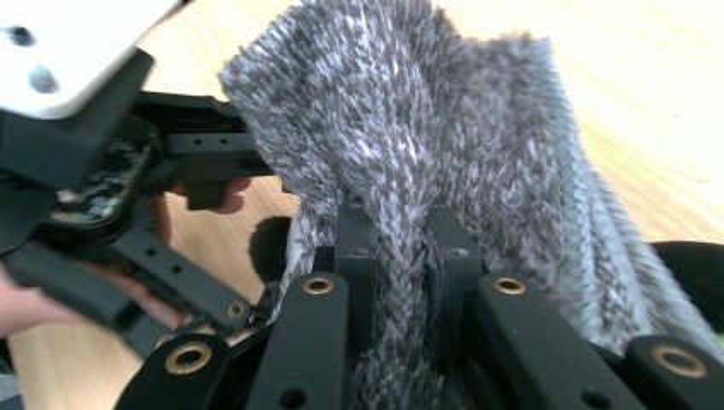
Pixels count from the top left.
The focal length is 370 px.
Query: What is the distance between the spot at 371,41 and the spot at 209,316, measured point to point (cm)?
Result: 9.6 cm.
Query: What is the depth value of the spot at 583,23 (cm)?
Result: 26.1 cm.
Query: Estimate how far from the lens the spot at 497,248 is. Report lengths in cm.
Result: 9.7 cm.
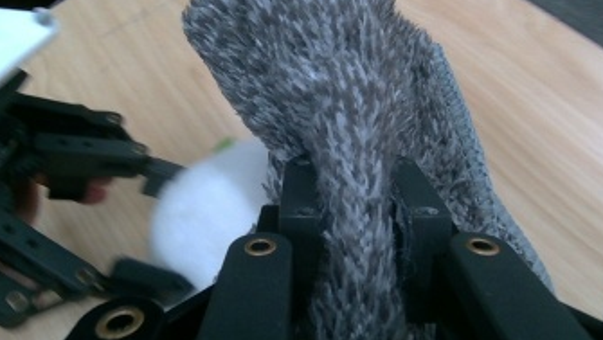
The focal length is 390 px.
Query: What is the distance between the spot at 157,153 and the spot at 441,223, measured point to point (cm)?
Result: 26.8 cm.
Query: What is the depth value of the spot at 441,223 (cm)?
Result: 7.5 cm.
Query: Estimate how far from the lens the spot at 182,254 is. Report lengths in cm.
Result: 18.0 cm.
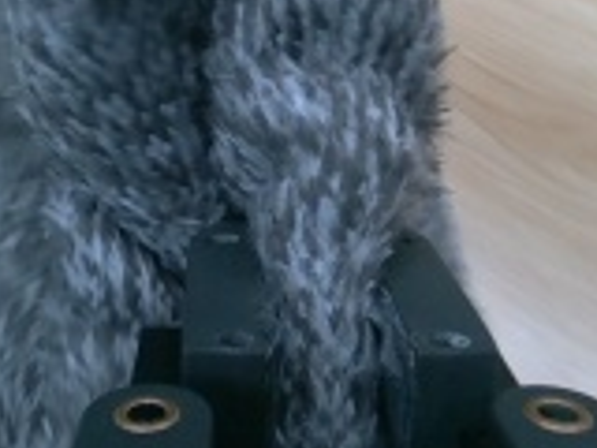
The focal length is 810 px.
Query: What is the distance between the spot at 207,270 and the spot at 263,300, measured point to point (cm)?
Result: 0.8 cm.
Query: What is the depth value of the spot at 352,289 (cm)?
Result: 8.6 cm.
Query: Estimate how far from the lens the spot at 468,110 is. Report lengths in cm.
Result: 24.9 cm.
